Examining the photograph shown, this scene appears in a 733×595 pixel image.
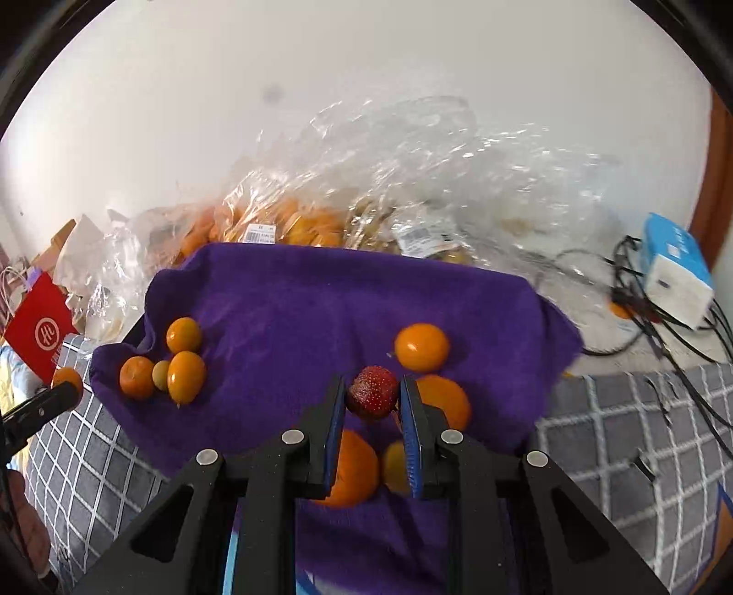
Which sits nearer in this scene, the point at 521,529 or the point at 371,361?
the point at 521,529

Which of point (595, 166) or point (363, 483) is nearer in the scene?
point (363, 483)

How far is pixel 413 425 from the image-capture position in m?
0.08

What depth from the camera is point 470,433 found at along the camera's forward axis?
0.14m

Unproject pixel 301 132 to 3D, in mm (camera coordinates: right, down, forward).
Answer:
(-78, -197, 260)

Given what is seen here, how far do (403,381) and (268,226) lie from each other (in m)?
0.24

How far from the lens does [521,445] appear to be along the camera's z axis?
0.372 ft

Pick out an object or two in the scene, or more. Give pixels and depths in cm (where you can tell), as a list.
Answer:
- red strawberry (372, 397): 10.9 cm
- towel (320, 298): 23.8 cm
- red bag (41, 333)

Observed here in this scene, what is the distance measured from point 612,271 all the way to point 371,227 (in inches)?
10.51

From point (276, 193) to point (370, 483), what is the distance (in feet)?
1.01

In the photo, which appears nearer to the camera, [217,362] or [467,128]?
[217,362]

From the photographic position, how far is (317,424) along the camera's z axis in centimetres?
8.4

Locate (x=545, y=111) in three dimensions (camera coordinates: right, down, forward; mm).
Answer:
(197, -227, 213)

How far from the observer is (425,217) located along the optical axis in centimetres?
23.3

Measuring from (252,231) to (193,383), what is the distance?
0.606ft

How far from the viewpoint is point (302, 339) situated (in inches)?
8.32

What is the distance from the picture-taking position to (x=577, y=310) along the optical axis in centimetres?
19.7

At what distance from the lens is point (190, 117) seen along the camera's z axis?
281mm
